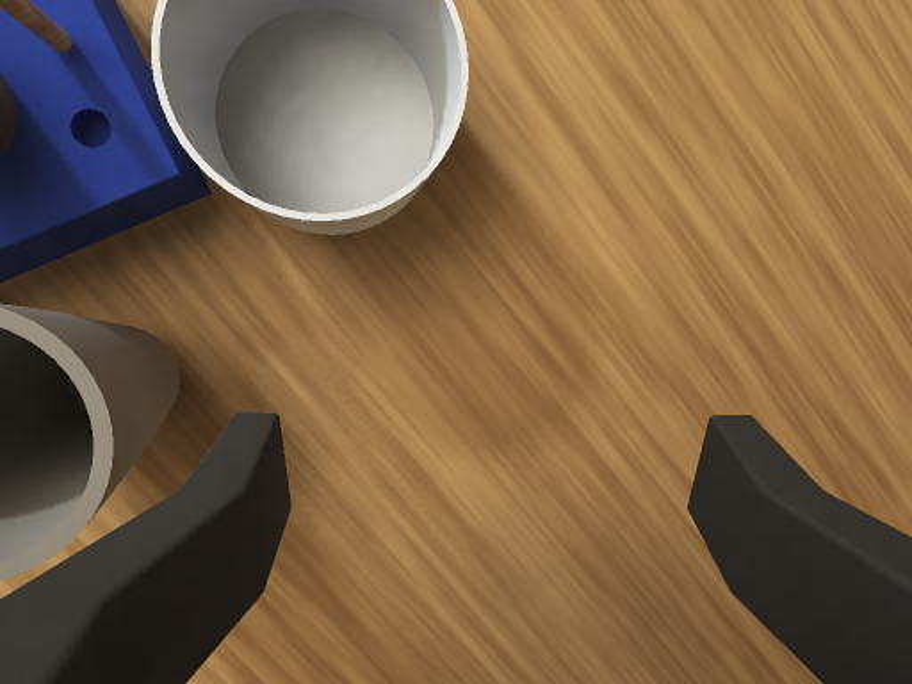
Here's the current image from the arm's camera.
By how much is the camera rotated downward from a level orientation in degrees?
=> 80
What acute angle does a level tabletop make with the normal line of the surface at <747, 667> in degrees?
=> 90
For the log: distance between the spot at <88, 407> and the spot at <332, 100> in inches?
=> 5.0
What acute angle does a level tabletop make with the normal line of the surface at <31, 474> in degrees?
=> 7
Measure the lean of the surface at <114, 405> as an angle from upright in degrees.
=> 4
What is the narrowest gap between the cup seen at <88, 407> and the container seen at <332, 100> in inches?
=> 1.8
